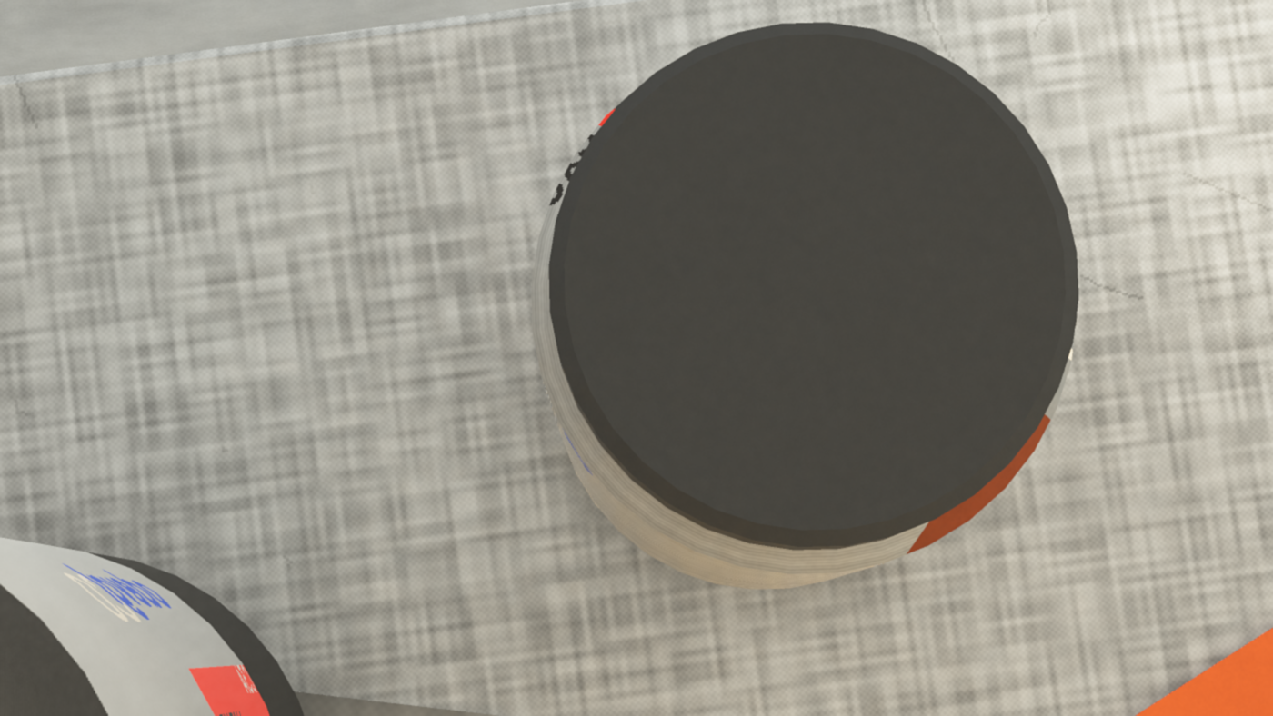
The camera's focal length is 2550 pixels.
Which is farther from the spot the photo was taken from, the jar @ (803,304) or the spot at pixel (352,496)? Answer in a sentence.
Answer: I think the spot at pixel (352,496).
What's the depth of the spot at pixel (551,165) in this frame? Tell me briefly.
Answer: Somewhere near 0.447 meters.
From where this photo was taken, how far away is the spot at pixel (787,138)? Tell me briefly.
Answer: 0.318 meters, roughly.
